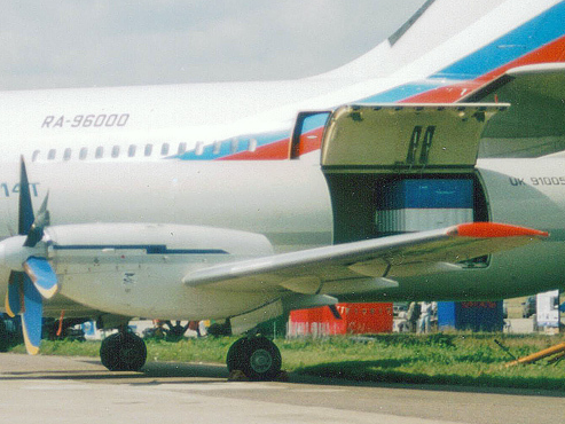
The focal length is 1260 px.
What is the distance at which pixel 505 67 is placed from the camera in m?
26.0

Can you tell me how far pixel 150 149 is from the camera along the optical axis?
2668 centimetres

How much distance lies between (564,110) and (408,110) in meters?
4.49

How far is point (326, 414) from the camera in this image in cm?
1573

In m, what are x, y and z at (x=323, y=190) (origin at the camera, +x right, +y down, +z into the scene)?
(0.72, -0.37, 22.47)

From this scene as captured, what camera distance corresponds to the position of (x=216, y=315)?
70.9 feet

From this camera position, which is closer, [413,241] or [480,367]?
[413,241]

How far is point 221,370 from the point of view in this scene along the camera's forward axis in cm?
2482

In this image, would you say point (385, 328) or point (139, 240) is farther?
point (385, 328)

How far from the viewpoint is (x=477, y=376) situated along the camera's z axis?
71.7 ft

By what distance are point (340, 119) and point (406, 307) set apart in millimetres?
45091

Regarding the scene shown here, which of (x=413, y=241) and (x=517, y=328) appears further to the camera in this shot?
(x=517, y=328)

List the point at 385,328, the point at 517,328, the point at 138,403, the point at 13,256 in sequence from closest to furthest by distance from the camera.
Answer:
the point at 138,403
the point at 13,256
the point at 385,328
the point at 517,328

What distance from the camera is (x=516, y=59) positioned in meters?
26.0

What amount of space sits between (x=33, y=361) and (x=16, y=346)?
24.2ft

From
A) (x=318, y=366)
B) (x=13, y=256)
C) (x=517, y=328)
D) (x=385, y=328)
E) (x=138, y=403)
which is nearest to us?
(x=138, y=403)

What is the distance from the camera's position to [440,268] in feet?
71.2

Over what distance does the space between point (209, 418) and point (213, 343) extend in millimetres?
18015

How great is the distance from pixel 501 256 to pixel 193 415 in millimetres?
9457

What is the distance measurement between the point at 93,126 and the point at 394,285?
8.93 metres

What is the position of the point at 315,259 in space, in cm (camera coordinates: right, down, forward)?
(52, 75, 1988)

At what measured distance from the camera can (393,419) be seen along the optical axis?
15.2 meters

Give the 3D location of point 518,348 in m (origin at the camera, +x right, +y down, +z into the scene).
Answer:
(5.47, 3.19, 29.80)
